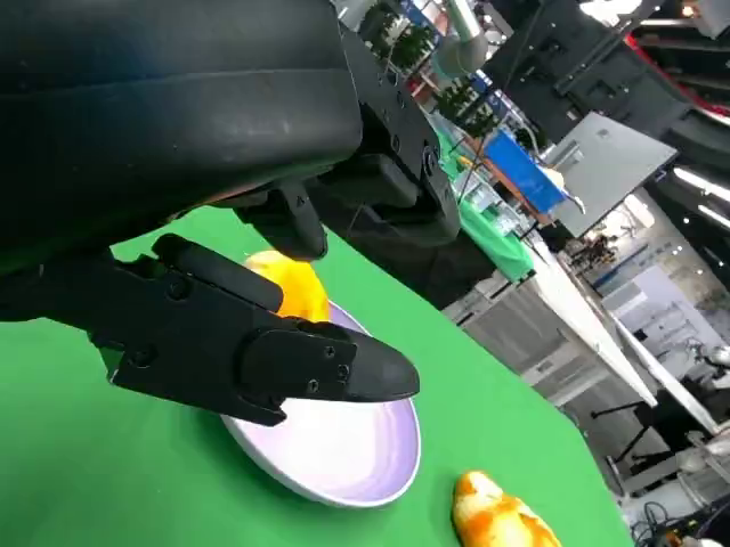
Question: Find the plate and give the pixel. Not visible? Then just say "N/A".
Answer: column 343, row 451

